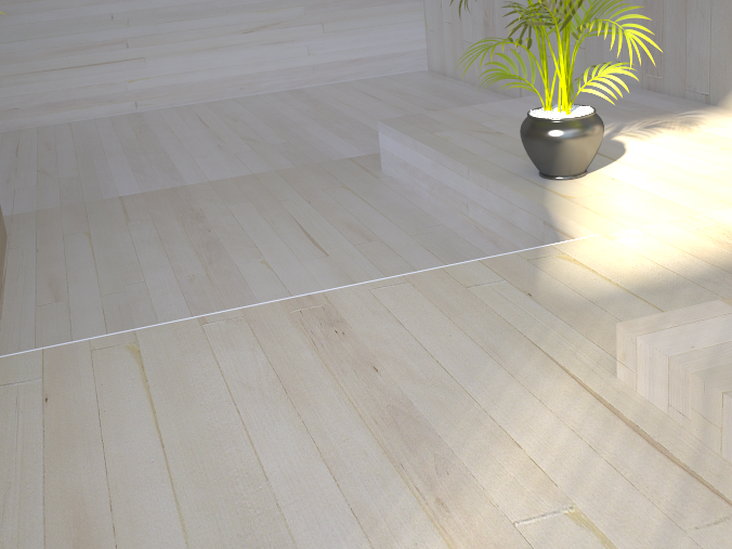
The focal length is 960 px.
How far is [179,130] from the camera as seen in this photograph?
6.32 m

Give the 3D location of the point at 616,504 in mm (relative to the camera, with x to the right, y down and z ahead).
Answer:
(424, 387, 1652)

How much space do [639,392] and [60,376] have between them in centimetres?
134

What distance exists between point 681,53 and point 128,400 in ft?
11.2

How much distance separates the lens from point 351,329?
2418 mm

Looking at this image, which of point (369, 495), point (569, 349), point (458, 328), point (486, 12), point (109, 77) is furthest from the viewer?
point (109, 77)

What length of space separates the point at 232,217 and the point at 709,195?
210 centimetres

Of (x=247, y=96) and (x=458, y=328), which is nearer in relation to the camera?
(x=458, y=328)

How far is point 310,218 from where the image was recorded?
4.22 metres

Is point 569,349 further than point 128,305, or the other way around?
point 128,305

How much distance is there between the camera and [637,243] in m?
2.81

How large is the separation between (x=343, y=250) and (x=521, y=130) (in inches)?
32.9

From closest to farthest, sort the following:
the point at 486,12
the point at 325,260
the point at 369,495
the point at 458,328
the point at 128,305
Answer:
the point at 369,495
the point at 458,328
the point at 128,305
the point at 325,260
the point at 486,12

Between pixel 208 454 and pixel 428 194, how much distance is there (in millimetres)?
2528

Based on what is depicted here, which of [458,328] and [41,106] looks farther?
[41,106]

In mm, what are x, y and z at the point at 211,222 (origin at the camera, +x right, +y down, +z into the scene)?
(-695, -235, 4293)

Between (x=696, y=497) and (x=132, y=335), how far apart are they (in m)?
1.47

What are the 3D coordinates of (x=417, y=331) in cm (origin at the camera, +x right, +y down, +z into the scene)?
(13, 14, 237)

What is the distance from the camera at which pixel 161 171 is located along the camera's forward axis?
17.3 ft

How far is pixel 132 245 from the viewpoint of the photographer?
161 inches

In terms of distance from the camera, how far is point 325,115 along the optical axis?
6.34 metres

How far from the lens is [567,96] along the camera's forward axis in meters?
3.46

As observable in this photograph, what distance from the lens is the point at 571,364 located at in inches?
84.2
